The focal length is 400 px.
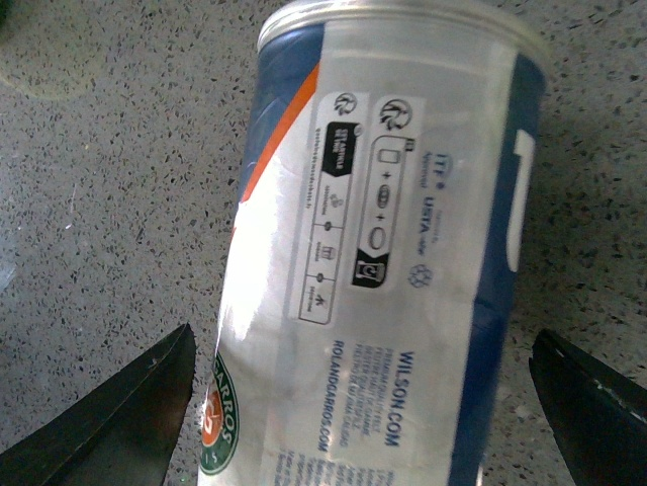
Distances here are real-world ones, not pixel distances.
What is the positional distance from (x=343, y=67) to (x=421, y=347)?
0.052 m

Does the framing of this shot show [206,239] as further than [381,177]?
Yes

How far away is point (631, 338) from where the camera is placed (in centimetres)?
11.7

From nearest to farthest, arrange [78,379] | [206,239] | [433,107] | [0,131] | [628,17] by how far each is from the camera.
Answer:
[433,107] → [628,17] → [206,239] → [78,379] → [0,131]

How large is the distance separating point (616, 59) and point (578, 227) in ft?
0.169

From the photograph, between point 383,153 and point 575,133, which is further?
point 575,133

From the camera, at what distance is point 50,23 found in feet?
0.710

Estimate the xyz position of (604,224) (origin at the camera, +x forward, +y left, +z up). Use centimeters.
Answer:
(12.1, -8.5, 0.7)

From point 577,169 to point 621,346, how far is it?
0.055m

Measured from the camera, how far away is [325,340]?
0.074 m

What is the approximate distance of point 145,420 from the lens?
3.05 inches

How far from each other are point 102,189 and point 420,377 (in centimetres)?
18.5

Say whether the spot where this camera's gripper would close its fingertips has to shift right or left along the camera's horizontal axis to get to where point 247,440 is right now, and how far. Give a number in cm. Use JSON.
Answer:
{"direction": "left", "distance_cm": 2.3}

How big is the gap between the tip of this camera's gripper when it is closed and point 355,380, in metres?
0.028

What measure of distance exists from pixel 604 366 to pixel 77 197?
0.738 feet

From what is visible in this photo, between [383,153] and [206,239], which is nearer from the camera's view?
[383,153]

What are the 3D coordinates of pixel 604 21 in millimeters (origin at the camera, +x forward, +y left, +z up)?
(122, -85, 69)

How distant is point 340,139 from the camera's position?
0.072 m

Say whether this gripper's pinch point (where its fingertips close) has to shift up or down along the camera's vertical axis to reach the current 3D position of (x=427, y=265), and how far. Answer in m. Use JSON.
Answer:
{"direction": "up", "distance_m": 0.019}

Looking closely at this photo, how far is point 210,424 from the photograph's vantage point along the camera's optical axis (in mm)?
86

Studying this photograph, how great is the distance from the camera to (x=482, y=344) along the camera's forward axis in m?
0.075

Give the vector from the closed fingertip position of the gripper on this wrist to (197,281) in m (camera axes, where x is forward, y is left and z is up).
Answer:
(0.074, 0.062, 0.008)

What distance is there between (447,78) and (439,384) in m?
0.055

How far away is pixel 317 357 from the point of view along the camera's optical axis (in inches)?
2.92

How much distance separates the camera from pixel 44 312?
20.8 cm

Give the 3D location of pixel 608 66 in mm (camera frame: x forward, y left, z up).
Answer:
(121, -86, 55)

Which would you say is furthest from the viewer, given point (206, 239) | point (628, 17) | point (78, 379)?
point (78, 379)
